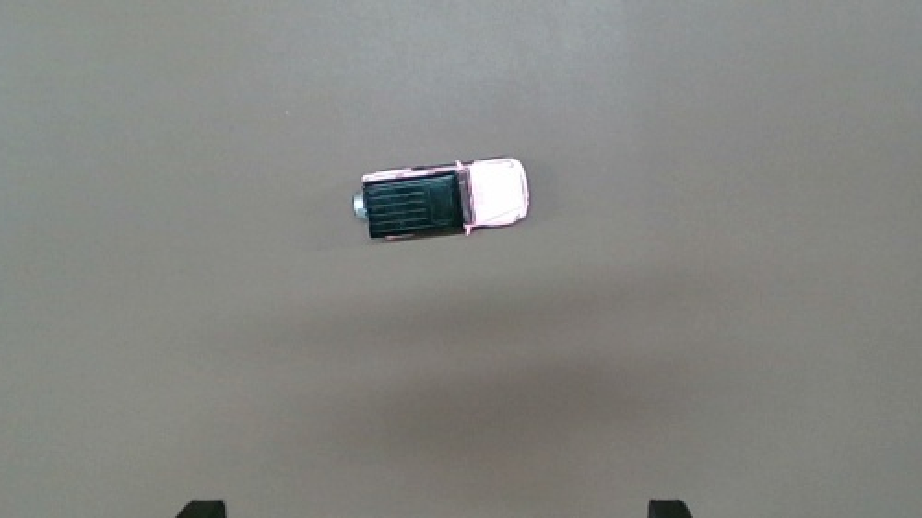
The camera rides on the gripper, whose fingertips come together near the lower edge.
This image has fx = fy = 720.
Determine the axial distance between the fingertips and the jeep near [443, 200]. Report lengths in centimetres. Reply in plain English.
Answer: Moving straight along its axis, the tool tip reaches the level of the jeep near [443, 200] after 37.3 centimeters.
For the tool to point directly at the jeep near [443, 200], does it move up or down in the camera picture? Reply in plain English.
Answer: Judging by the wrist camera, the tool tip reaches alignment with the jeep near [443, 200] by moving up.
